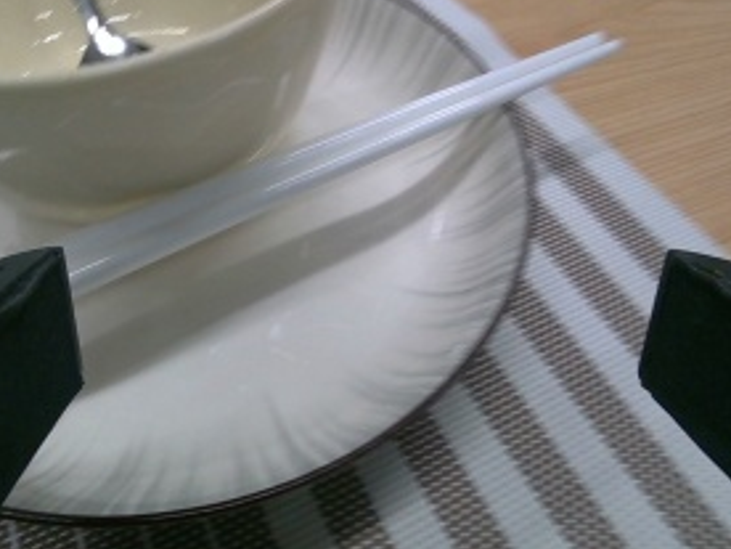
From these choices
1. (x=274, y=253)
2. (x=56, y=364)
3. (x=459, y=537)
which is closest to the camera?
(x=56, y=364)

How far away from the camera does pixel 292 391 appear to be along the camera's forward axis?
129mm

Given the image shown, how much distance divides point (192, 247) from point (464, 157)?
8.0cm

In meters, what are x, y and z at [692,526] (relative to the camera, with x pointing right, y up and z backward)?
(0.071, -0.055, -0.131)

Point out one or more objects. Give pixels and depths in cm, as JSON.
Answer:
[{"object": "bowl", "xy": [51, 104], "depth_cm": 9.0}, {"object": "plate", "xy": [199, 396], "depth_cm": 12.9}]

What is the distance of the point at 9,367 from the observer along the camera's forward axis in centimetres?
6.5

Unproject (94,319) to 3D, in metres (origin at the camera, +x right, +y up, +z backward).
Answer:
(-0.068, -0.011, -0.139)

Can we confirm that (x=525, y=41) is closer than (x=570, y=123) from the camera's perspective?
No

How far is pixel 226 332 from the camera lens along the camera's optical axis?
14.0 cm

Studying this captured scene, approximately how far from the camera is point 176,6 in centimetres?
17.6

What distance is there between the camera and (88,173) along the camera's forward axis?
10.8 cm

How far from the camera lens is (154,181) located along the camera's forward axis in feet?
0.381

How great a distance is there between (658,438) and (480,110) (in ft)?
0.307

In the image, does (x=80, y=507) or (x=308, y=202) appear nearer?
(x=80, y=507)

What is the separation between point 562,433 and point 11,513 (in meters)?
0.116

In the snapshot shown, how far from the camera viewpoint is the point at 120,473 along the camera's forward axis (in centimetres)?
10.8

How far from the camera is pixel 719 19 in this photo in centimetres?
25.0
